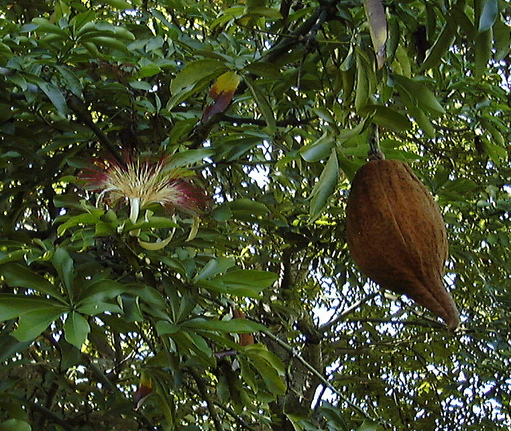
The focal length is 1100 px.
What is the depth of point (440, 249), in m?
1.345
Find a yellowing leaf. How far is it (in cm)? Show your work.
Position in the image: (221, 94)
Edge pixels: (204, 120), (234, 72)
Apparent span = sqrt((234 - 204)**2 + (120 - 72)**2) = 57 px
Actual span ~ 7.6 cm
Distance from the camera = focal length * actual span / apparent span = 1100 * 7.6 / 57 = 146.7 cm
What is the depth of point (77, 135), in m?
1.785
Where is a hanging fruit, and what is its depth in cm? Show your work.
Position in the image: (400, 236)
Edge pixels: (366, 163), (450, 328)
Apparent span = sqrt((450 - 366)**2 + (328 - 163)**2) = 185 px
Actual span ~ 22.6 cm
Distance from the camera = focal length * actual span / apparent span = 1100 * 22.6 / 185 = 134.4 cm
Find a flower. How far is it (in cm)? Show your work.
Position in the image: (144, 184)
Edge pixels: (82, 175), (204, 195)
Apparent span = sqrt((204 - 82)**2 + (195 - 175)**2) = 124 px
Actual span ~ 16.8 cm
Distance from the camera = focal length * actual span / apparent span = 1100 * 16.8 / 124 = 149.0 cm
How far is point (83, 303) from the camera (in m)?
1.428
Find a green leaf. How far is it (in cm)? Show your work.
Position in the image: (224, 326)
Edge pixels: (180, 324), (265, 328)
Apparent span = sqrt((265 - 180)**2 + (328 - 324)**2) = 85 px
Actual span ~ 11.5 cm
Distance from the camera = focal length * actual span / apparent span = 1100 * 11.5 / 85 = 148.8 cm
